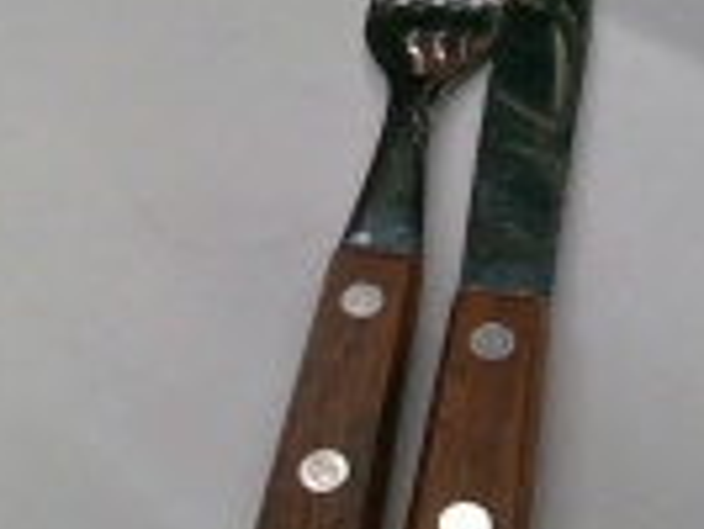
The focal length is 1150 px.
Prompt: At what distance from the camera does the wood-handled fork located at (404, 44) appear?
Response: 19.8 cm

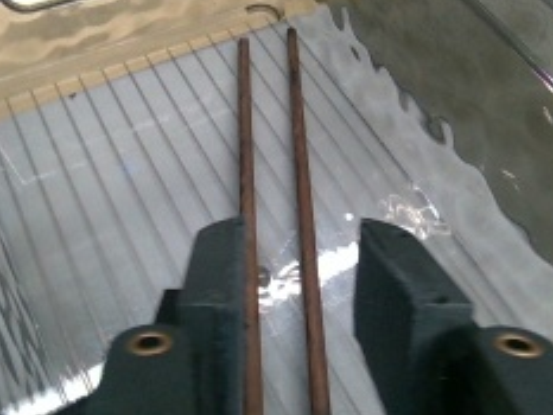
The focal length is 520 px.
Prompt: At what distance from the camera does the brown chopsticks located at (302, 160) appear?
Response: 20.7 cm

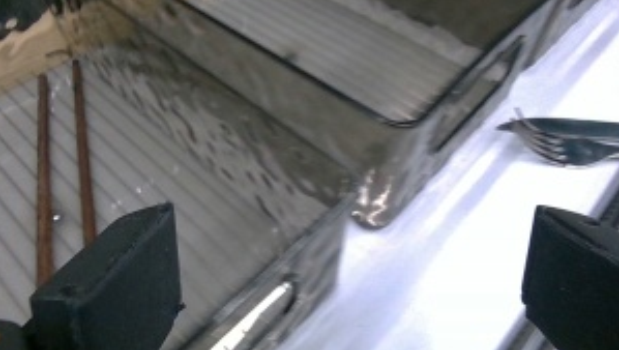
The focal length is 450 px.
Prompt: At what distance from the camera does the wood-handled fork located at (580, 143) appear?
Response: 26.7 cm

